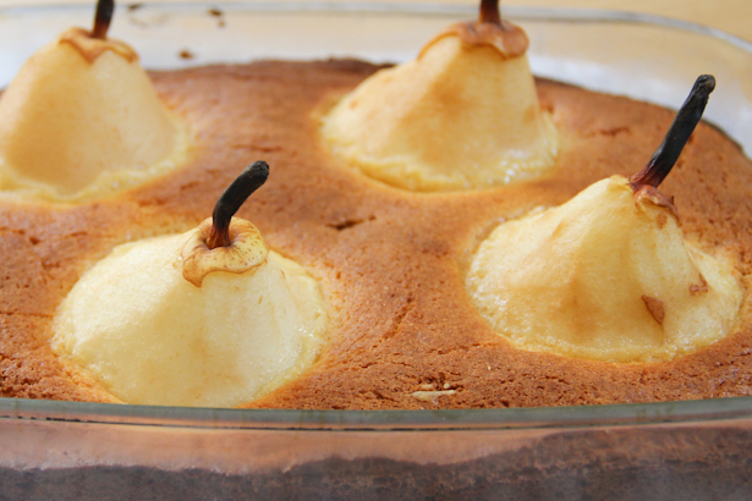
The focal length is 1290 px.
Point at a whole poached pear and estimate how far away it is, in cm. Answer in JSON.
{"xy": [610, 269], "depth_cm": 29.5}
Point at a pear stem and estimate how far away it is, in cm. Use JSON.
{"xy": [676, 135], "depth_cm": 28.6}
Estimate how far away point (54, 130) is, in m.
0.35
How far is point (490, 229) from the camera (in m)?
0.33
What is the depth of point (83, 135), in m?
0.35
